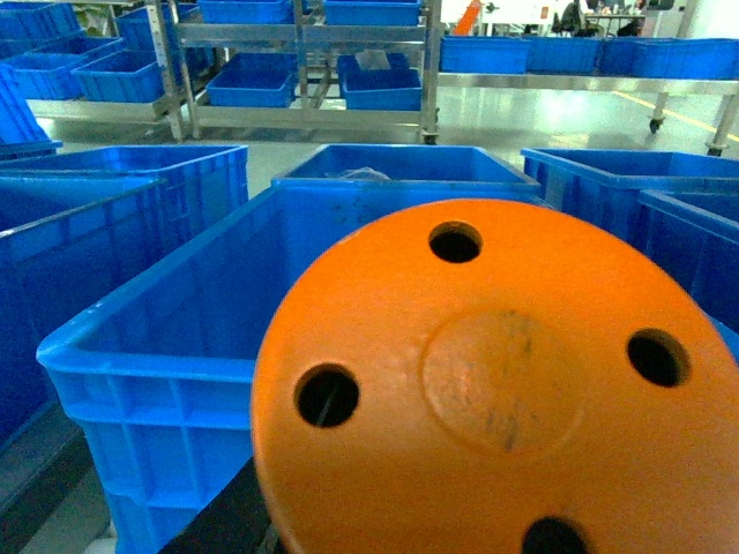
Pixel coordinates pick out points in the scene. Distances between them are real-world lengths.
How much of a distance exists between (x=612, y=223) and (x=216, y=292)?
52.9cm

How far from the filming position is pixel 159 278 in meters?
0.286

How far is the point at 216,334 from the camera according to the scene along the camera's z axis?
0.377 m

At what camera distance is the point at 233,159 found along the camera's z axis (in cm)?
94.3

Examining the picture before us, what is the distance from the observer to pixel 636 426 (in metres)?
0.063

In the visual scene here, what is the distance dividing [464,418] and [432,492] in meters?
0.011

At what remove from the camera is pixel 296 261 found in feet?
2.006

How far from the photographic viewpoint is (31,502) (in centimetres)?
32.0

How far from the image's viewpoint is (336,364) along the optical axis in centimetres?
7.0

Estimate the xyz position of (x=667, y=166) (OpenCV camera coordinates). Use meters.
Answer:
(0.631, -0.261, 1.001)

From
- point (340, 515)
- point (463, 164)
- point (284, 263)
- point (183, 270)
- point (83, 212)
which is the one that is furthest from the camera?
point (463, 164)

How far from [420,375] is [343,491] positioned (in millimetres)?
19

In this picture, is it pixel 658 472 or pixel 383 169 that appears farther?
pixel 383 169

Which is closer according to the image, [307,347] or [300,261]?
[307,347]

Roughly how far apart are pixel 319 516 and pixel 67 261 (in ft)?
1.545

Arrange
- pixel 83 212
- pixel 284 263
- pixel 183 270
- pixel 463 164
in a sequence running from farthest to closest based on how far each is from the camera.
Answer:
pixel 463 164 > pixel 284 263 > pixel 83 212 > pixel 183 270

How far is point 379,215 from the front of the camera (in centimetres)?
58.9

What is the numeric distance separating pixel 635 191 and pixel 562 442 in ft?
2.073

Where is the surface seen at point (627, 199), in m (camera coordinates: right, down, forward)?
(0.327, -0.114, 0.603)

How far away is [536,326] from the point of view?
70mm

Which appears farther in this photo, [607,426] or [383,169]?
[383,169]

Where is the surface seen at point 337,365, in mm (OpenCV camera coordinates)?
(-6, 12, 70)

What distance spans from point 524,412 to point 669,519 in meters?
0.021
